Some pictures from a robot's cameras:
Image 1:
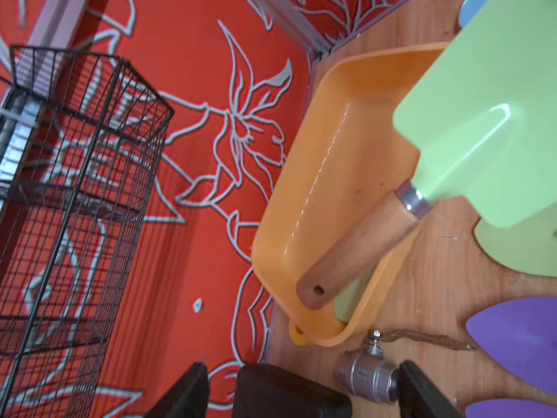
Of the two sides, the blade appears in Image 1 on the right.
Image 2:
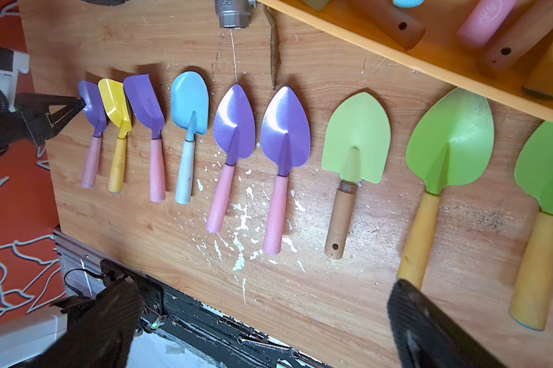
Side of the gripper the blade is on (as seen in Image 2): left
